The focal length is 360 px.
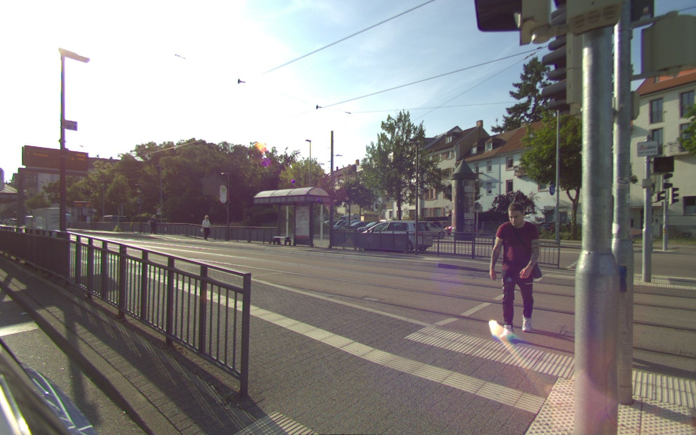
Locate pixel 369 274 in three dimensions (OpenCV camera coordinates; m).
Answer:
(0.76, 1.57, 9.98)

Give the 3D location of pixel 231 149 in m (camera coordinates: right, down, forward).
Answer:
(-14.12, -8.20, 45.86)

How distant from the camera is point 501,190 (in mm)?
47376

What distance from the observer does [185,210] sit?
47.6 meters

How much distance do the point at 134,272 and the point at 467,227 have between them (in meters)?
20.2

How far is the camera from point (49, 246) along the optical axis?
7298 millimetres

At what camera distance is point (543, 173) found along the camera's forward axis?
99.5 ft

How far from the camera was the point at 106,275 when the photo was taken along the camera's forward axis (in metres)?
7.75

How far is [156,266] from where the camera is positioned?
9.01 metres

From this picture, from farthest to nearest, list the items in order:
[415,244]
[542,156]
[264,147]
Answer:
[264,147]
[542,156]
[415,244]

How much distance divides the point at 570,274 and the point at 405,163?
43.5m

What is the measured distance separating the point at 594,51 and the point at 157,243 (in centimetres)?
2669

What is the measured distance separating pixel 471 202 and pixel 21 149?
22282 millimetres

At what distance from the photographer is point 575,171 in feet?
89.1

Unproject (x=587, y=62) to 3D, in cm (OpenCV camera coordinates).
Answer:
(105, -64, 155)

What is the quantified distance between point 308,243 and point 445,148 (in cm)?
4350

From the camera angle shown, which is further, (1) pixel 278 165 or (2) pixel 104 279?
(1) pixel 278 165

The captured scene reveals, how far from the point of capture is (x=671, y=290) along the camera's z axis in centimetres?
757

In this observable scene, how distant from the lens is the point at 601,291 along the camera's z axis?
7427 millimetres

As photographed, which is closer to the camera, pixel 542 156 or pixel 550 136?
pixel 550 136

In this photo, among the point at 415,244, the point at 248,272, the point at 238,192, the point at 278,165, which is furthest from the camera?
the point at 278,165

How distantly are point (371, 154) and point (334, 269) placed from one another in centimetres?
4034
